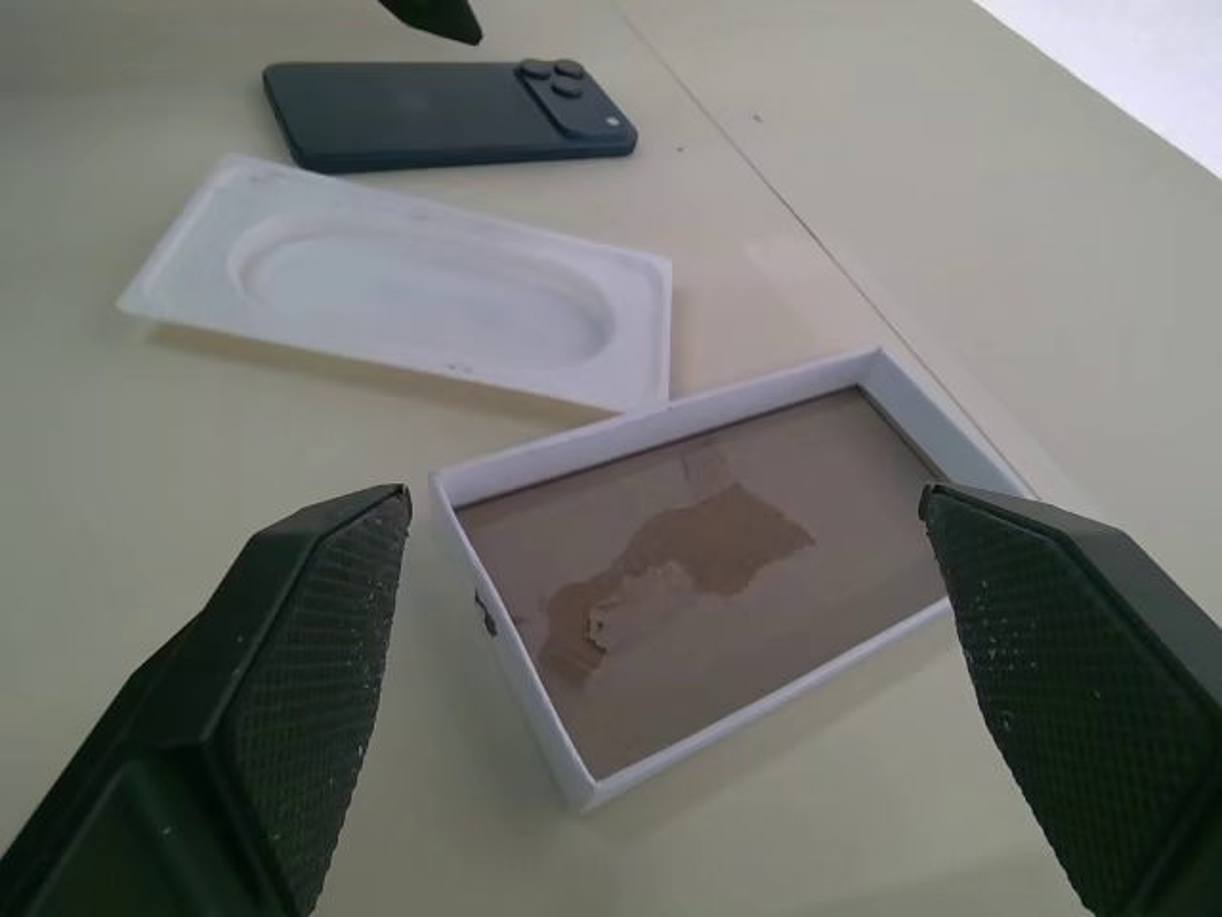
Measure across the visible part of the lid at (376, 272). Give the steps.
Physical size ≈ 18.1 cm
Edges: (168, 231), (668, 331)
Apparent size = √((668 − 168)² + (331 − 231)²) = 510 px
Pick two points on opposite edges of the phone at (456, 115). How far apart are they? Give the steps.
Physical size ≈ 16.4 cm
Edges: (278, 118), (623, 113)
Apparent size = √((623 − 278)² + (118 − 113)²) = 345 px
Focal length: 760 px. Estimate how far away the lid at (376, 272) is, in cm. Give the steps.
Distance from the camera = focal length × physical size / apparent size = 760 × 18.1 / 510 = 27.0 cm
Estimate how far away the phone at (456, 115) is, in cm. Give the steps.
Distance from the camera = focal length × physical size / apparent size = 760 × 16.4 / 345 = 36.1 cm
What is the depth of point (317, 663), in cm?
7.0
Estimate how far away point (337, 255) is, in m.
0.277
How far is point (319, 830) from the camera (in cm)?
6.9
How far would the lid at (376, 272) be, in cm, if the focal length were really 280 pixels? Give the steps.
Distance from the camera = focal length × physical size / apparent size = 280 × 18.1 / 510 = 9.9 cm
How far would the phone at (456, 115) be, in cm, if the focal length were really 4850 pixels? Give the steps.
Distance from the camera = focal length × physical size / apparent size = 4850 × 16.4 / 345 = 230.6 cm
